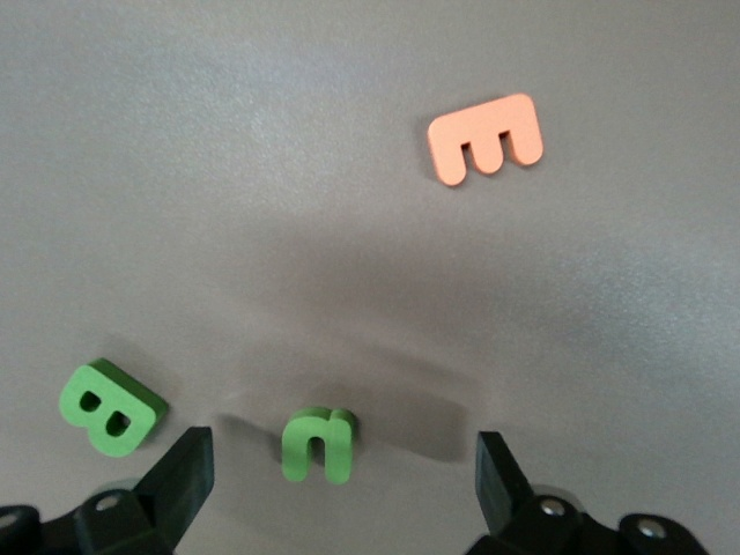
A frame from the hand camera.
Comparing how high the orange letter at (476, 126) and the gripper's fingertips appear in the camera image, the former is higher.
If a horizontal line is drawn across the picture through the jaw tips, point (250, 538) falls below it.
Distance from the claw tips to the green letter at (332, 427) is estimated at 21 millimetres.
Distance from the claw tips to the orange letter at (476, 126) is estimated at 120 millimetres.
